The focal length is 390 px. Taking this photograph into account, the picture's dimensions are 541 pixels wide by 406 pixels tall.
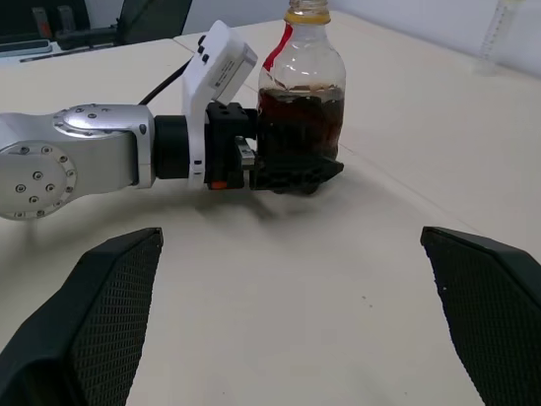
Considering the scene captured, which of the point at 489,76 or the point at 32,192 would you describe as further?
the point at 489,76

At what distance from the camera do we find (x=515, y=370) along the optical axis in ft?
0.227

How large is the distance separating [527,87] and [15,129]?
24.56 inches

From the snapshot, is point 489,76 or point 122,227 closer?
point 122,227

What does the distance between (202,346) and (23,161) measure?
15.2 centimetres

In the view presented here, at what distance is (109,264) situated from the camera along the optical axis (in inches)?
2.80

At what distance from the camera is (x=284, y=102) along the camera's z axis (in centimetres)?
27.7

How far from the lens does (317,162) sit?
0.301 meters

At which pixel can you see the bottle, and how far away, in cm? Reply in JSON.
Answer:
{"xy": [302, 92], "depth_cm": 27.4}

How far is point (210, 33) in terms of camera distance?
0.260 m

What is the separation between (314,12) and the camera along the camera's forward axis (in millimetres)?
260

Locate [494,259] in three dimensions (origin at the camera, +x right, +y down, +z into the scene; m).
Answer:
(0.043, 0.011, 0.076)

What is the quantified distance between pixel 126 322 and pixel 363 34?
0.740 metres

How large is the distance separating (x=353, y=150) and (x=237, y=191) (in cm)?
13.6

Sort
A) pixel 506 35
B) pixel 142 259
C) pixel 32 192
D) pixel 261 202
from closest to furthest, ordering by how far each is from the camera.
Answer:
pixel 142 259 < pixel 32 192 < pixel 261 202 < pixel 506 35

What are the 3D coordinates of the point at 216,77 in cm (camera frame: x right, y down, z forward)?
(-3.5, -8.2, 25.0)

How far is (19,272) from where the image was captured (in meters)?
0.262

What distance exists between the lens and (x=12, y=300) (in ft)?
0.806
